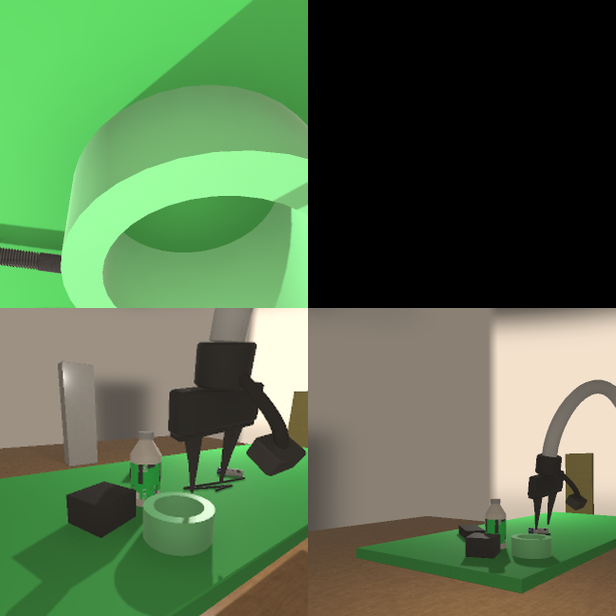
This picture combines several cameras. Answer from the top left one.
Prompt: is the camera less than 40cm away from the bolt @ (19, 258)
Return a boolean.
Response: true

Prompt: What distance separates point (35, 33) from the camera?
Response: 13cm

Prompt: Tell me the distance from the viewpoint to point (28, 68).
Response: 13cm

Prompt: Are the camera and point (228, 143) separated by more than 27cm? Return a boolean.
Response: false

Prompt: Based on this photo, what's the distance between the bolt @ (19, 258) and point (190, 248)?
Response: 9cm

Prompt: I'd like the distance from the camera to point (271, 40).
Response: 14cm

